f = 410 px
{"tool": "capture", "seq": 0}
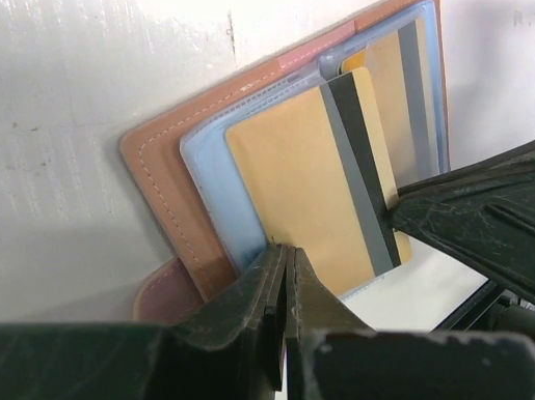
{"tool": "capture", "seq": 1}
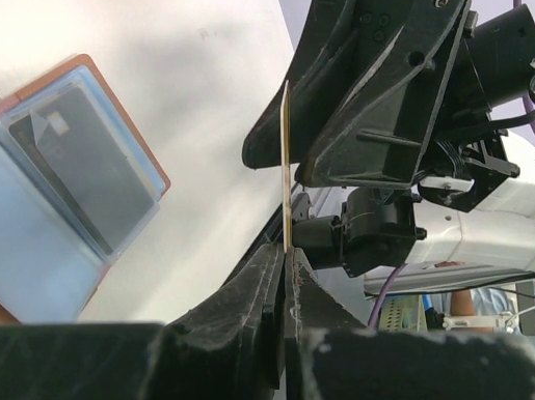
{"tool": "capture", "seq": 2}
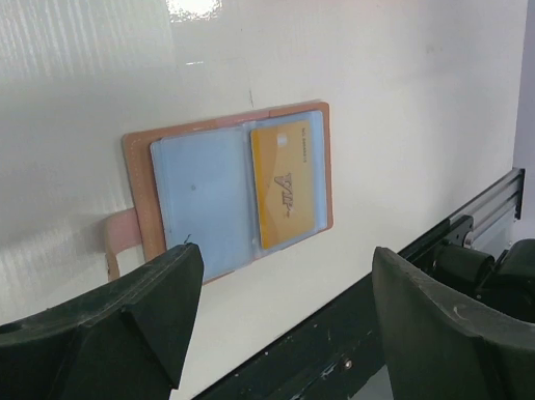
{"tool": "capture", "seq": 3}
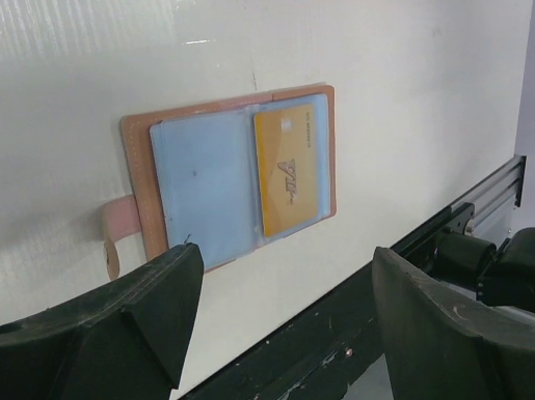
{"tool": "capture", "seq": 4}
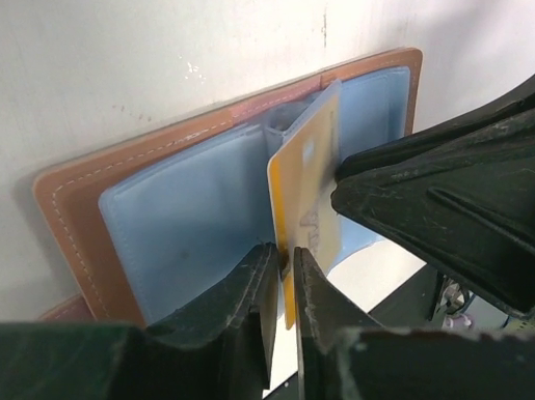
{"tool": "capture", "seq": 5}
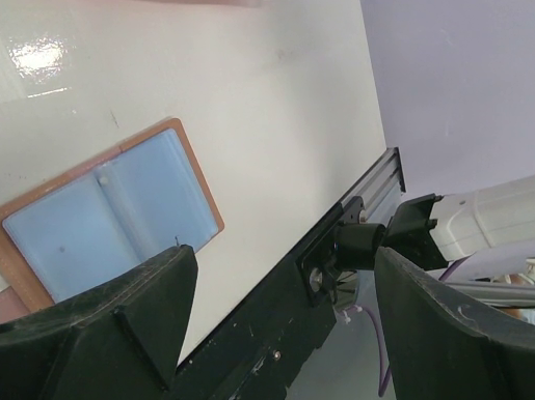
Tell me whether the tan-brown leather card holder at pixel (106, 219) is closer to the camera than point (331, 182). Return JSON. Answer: {"estimate": true}
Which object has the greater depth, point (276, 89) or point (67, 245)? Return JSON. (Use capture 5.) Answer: {"estimate": "point (276, 89)"}
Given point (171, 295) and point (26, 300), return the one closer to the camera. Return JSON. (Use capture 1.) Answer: {"estimate": "point (26, 300)"}
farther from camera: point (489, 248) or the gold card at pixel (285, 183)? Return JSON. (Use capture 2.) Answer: {"estimate": "point (489, 248)"}
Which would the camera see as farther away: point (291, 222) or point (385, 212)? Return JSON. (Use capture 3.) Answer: {"estimate": "point (385, 212)"}
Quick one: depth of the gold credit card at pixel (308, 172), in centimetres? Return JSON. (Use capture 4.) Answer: {"estimate_cm": 15}
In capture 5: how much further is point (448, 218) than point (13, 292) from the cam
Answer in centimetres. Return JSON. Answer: {"estimate_cm": 18}
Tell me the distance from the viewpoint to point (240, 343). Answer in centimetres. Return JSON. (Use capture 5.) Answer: {"estimate_cm": 38}
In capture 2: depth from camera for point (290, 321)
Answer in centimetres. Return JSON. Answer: {"estimate_cm": 34}
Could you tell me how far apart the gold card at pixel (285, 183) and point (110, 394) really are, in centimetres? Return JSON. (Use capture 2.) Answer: {"estimate_cm": 22}
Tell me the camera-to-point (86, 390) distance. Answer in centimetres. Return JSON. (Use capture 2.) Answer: {"estimate_cm": 7}
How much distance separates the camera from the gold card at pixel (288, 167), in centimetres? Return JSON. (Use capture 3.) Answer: {"estimate_cm": 28}
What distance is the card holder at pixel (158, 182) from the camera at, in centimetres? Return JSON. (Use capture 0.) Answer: {"estimate_cm": 12}
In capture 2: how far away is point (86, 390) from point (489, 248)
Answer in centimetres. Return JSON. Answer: {"estimate_cm": 69}
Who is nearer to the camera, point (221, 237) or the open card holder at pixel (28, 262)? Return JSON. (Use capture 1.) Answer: {"estimate": "open card holder at pixel (28, 262)"}
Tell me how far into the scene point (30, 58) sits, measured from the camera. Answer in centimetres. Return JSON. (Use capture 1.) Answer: {"estimate_cm": 23}
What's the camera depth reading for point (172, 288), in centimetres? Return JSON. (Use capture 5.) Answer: {"estimate_cm": 12}
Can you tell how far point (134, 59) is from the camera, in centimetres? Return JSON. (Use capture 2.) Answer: {"estimate_cm": 21}
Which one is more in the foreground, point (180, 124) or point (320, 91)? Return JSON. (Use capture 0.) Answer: {"estimate": "point (180, 124)"}
